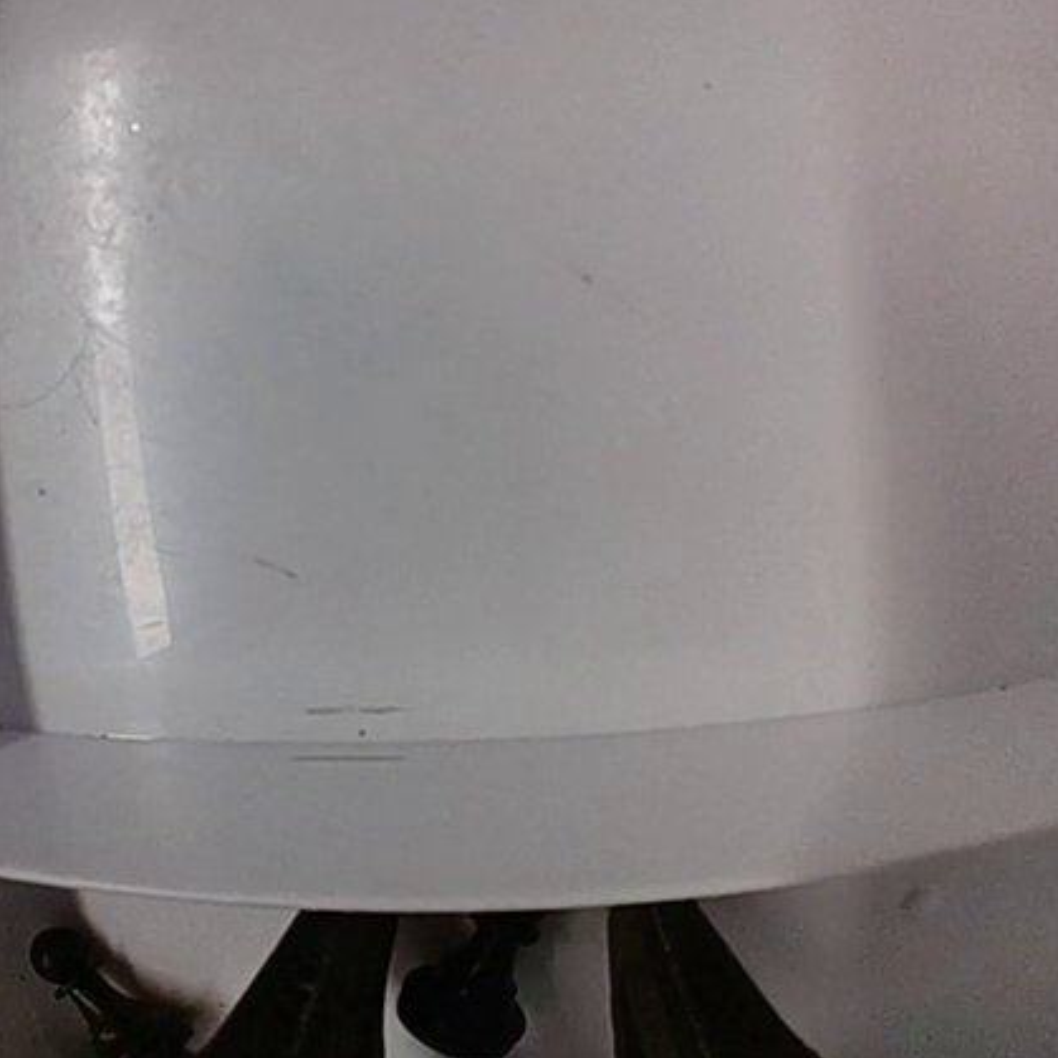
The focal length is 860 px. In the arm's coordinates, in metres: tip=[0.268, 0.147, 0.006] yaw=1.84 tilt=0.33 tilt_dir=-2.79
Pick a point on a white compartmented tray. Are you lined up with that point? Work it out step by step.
White compartmented tray: at (438, 397)
Where the gripper would land: (494, 895)
Error right in the picture: about -0.005 m
Error up in the picture: about 0.058 m
Picture right, in the arm's axes = (cos(yaw), sin(yaw)) = (cos(1.84), sin(1.84)) = (-0.266, 0.964)
Picture up, in the arm's axes = (-sin(yaw), cos(yaw)) = (-0.964, -0.266)
Move = error right * picture right + error up * picture up = -0.005 * (-0.266, 0.964) + 0.058 * (-0.964, -0.266) = (-0.055, -0.020) m
Goal = tip + move = (0.268, 0.147) + (-0.055, -0.020) = (0.213, 0.127) m
Length of the move = sqrt((-0.055)^2 + (-0.020)^2) = 0.059 m
Lined up (within 0.02 m)? 0.059 >= 0.02, so no
